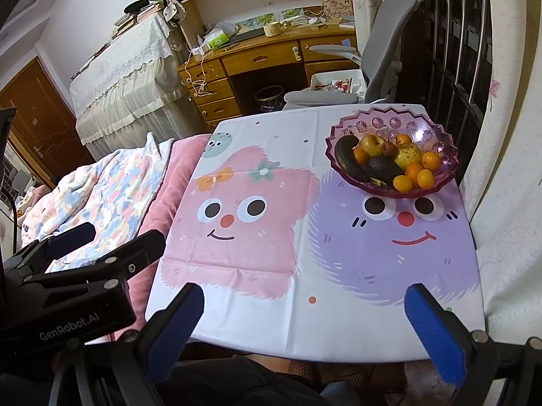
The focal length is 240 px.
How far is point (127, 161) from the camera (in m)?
1.004
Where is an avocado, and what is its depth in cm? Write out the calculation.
Position in the image: (382, 168)
Endpoints: (370, 157), (393, 178)
Size in the image = √((393 - 370)² + (178 - 157)²) = 31 px
Actual size ≈ 5.8 cm
Distance = focal length · actual size / size in the image = 240 · 5.8 / 31 = 44.9 cm
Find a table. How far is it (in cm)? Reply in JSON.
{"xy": [303, 329], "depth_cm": 35.3}
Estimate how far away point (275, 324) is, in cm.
36.5
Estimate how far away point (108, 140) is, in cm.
156.4
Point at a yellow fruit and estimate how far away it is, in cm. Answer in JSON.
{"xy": [409, 154], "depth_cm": 42.7}
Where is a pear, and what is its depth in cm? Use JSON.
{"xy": [372, 144], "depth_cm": 45.3}
